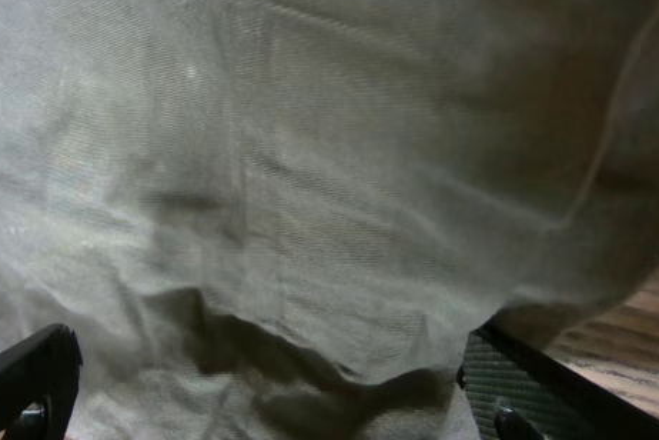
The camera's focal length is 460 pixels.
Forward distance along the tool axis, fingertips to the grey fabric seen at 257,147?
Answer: 1.8 cm.
